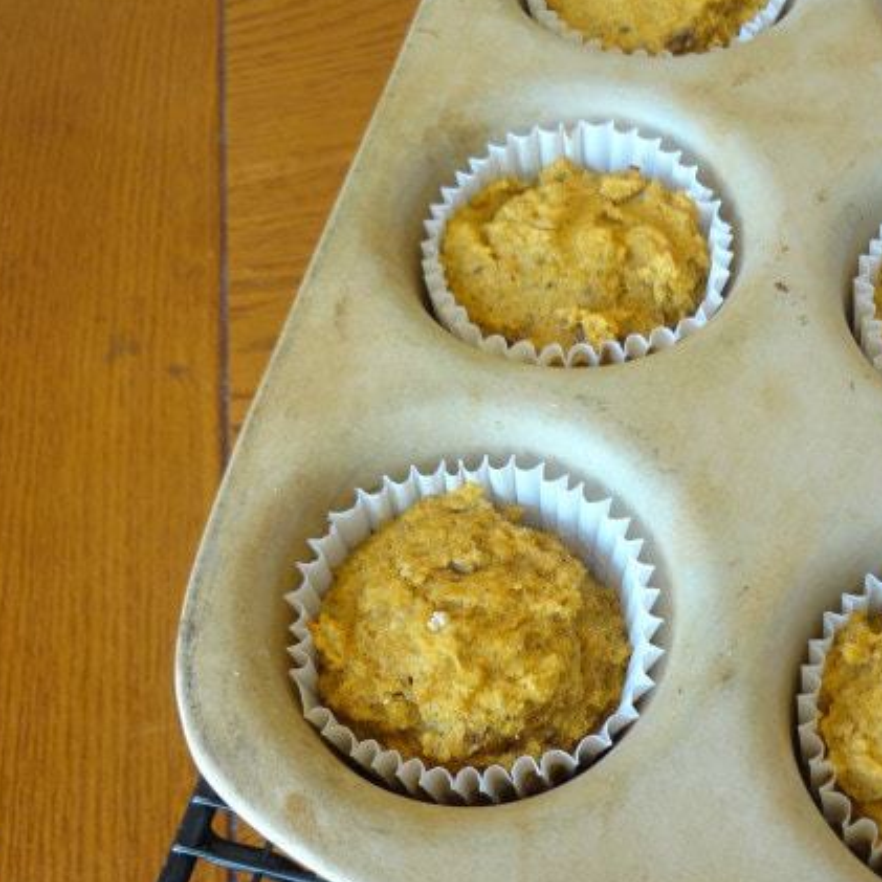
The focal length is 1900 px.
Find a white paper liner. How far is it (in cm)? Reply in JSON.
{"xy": [543, 514], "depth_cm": 34.7}
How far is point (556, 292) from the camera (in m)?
0.365
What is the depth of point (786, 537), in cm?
32.5
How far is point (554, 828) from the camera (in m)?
0.297
